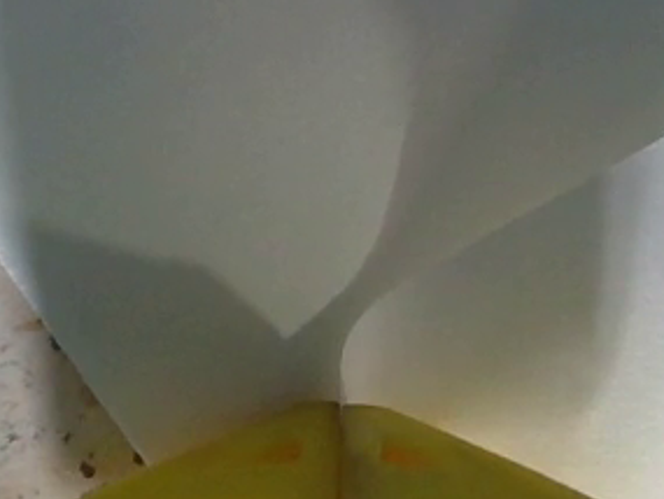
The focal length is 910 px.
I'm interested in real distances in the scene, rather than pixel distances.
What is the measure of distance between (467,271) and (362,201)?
16mm

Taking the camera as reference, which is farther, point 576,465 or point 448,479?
point 576,465

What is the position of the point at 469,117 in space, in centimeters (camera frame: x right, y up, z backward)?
(1.5, 1.4, -9.7)

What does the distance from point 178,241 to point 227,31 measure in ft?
0.07

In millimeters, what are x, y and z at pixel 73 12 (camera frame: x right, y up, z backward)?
(-23, 21, -77)

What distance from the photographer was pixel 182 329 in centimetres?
8.9

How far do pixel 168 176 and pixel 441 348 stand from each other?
0.122 ft

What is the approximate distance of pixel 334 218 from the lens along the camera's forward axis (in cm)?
9.3

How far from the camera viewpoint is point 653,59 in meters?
0.11

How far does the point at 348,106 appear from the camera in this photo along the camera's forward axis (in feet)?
0.30

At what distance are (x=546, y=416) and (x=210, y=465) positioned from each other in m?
0.05

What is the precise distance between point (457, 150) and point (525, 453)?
3.9 centimetres

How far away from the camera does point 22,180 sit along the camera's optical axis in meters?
0.08

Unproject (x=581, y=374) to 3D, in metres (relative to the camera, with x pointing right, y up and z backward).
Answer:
(0.030, -0.015, -0.112)

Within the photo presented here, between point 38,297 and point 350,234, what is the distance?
1.23 inches

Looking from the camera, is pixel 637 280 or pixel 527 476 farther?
pixel 637 280

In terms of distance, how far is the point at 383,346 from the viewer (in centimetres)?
9.9

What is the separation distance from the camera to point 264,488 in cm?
7.6

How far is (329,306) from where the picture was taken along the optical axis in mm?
95

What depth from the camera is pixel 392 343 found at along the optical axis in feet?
0.33

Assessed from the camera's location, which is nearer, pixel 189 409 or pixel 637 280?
pixel 189 409
